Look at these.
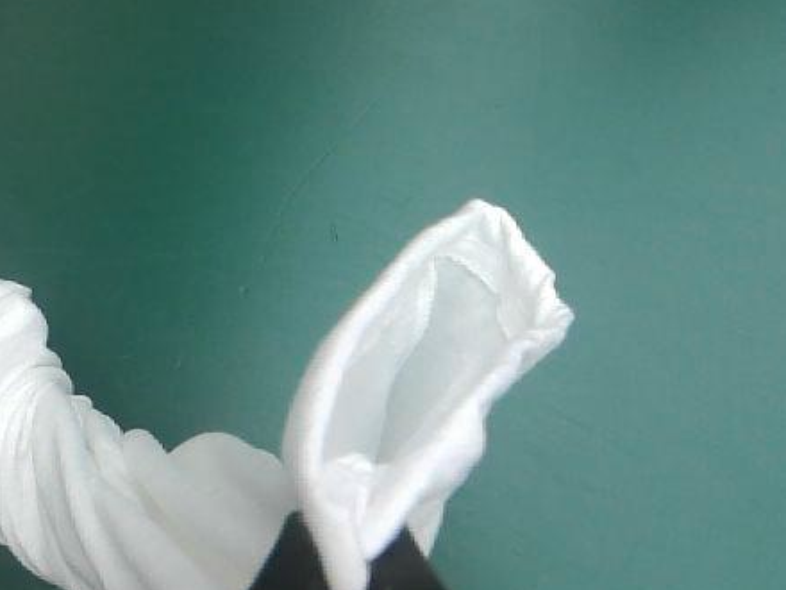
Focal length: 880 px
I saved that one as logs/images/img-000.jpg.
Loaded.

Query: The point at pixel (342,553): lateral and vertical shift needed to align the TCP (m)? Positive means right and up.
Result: (-0.001, +0.013)
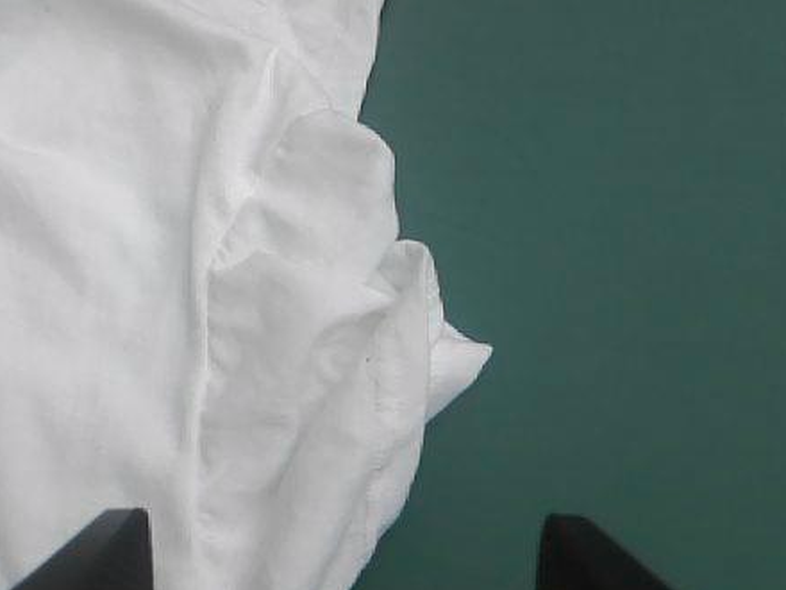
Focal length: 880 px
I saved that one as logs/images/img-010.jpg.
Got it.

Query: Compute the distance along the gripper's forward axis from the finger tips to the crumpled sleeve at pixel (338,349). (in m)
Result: 0.192
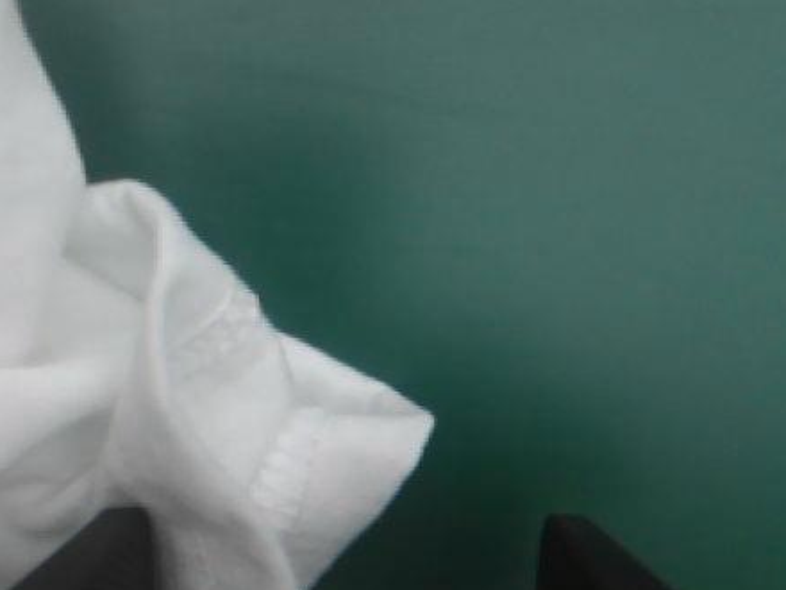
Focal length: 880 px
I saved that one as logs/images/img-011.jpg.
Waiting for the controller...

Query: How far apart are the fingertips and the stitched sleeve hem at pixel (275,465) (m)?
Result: 0.019
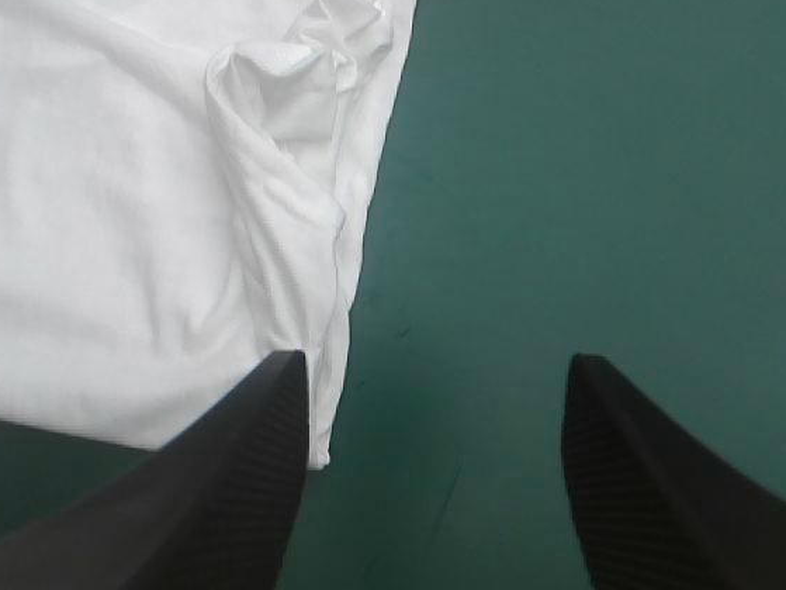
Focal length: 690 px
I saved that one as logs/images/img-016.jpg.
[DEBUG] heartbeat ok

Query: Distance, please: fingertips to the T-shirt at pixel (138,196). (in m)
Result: 0.260
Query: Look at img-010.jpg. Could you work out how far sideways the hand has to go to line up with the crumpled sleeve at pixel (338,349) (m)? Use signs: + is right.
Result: -0.001
